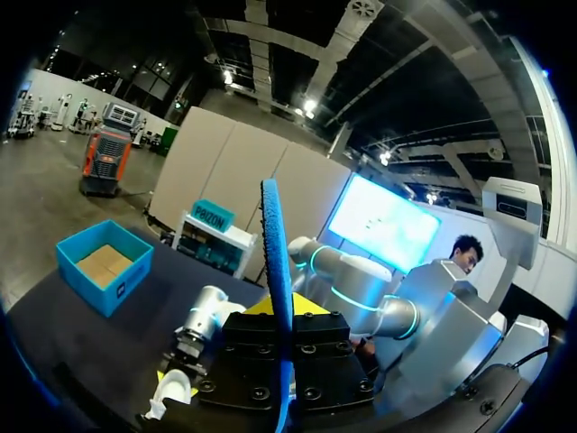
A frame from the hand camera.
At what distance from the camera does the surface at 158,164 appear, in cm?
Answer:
~490.3 cm
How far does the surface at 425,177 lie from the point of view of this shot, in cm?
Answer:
~510.1 cm
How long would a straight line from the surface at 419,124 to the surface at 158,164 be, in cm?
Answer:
~759.8 cm
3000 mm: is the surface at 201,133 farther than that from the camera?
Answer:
no
